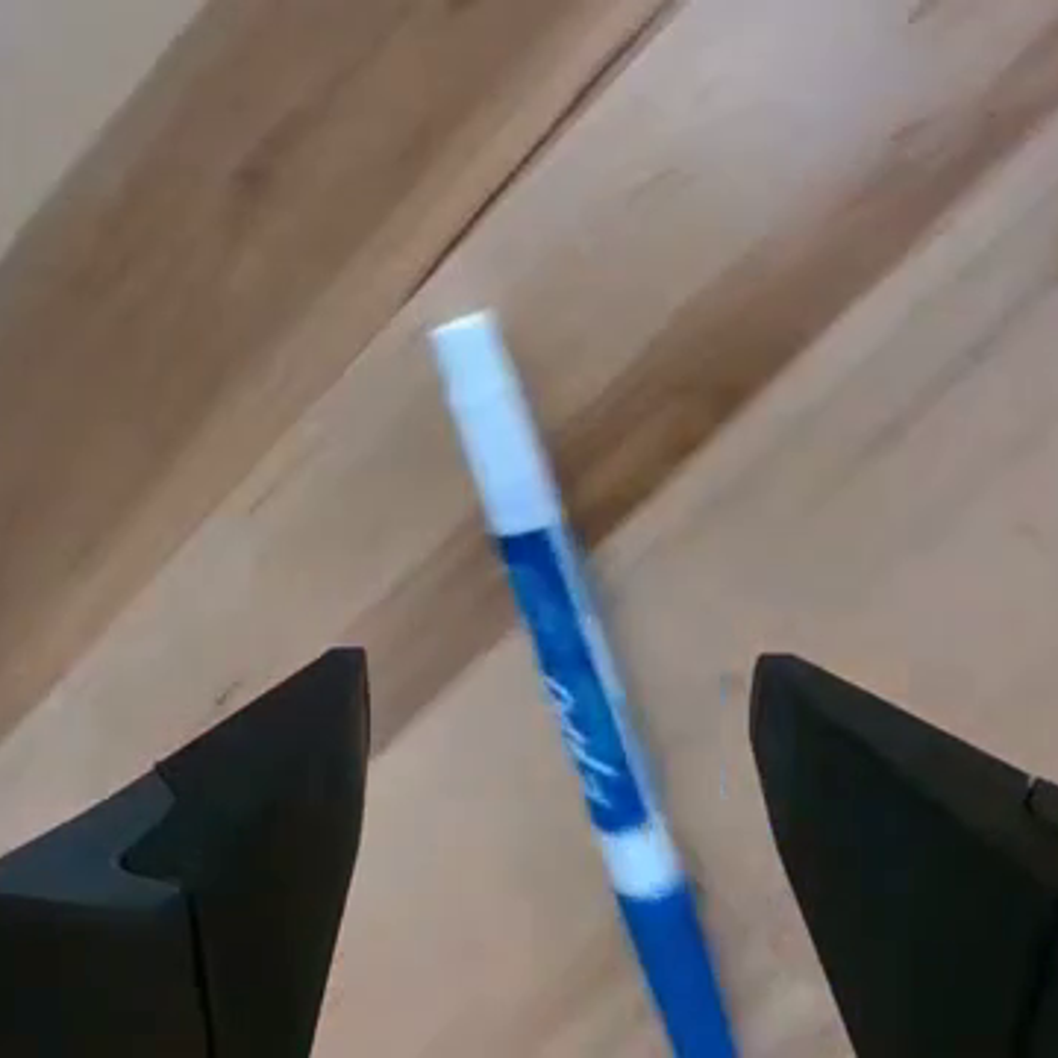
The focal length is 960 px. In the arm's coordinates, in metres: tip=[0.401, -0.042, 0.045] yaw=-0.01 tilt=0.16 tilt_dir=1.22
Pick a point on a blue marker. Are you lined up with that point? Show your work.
Blue marker: at (559, 662)
Spot straight below the gripper: (551, 629)
Error right in the image ≈ 0.001 m
Error up in the image ≈ -0.005 m
Image right, in the arm's axes = (cos(yaw), sin(yaw)) = (cos(-0.01), sin(-0.01)) = (1.000, -0.010)
Image up, in the arm's axes = (-sin(yaw), cos(yaw)) = (0.010, 1.000)
Move = error right × image right + error up × image up = 0.001 × (1.000, -0.010) + (-0.005) × (0.010, 1.000) = (0.001, -0.005) m
Goal = tip + move = (0.401, -0.042) + (0.001, -0.005) = (0.402, -0.047) m
Length of the move = √(0.001² + (-0.005)²) = 0.005 m
Lined up (within 0.02 m)? 0.005 < 0.02, so yes
